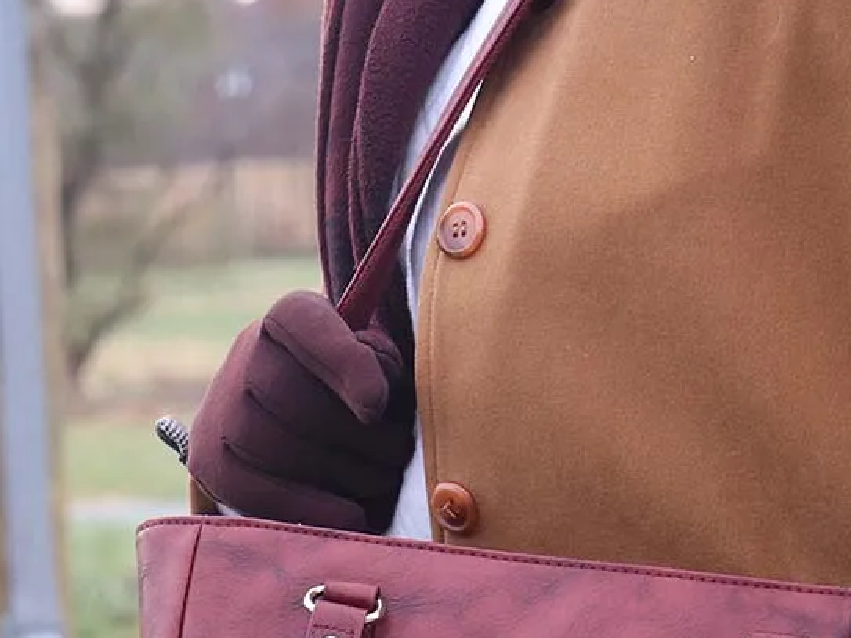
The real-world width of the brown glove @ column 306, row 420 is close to ten centimetres.
